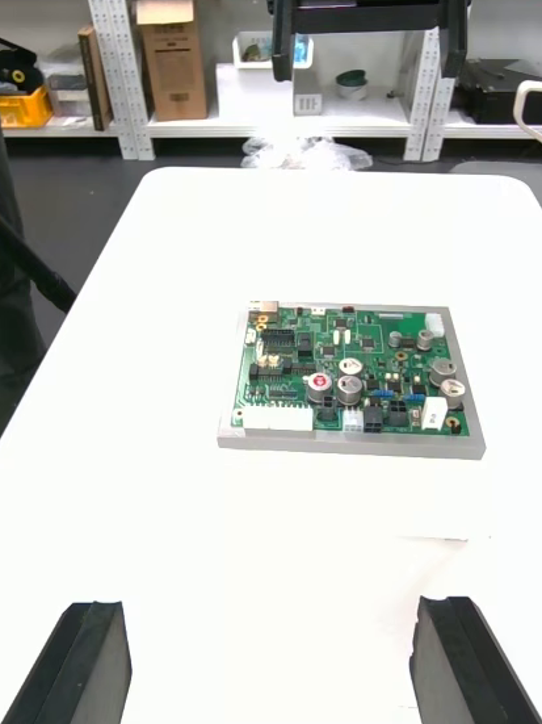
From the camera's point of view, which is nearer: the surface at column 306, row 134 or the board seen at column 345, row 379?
the board seen at column 345, row 379
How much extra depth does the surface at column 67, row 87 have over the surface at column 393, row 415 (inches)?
90.4 inches
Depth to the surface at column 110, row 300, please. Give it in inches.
29.2 inches
